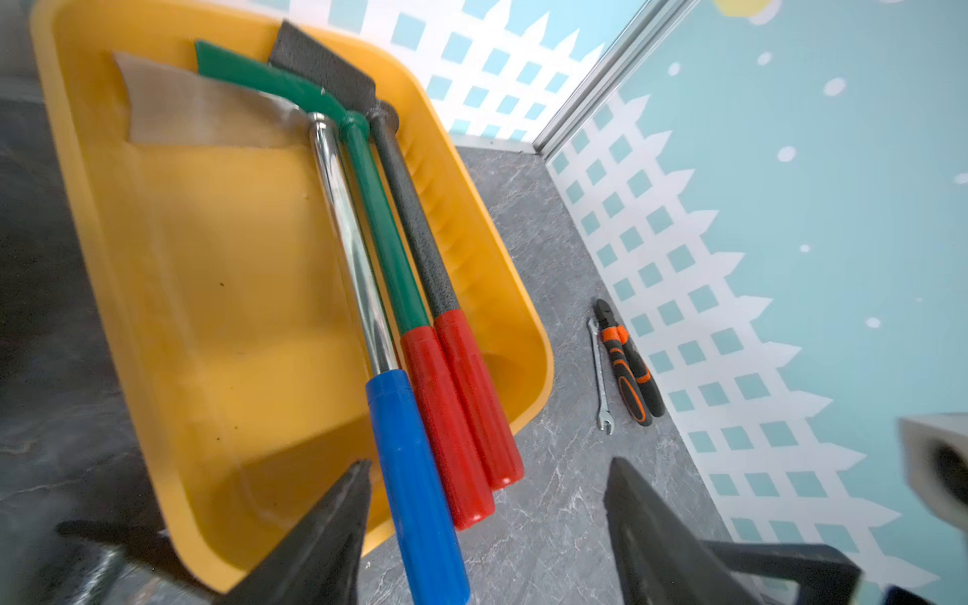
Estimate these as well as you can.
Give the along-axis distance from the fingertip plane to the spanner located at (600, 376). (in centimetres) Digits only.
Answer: 27.2
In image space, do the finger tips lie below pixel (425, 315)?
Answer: yes
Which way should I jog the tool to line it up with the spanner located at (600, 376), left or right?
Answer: right
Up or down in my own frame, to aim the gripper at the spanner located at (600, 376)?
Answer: down
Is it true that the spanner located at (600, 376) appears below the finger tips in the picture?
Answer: no
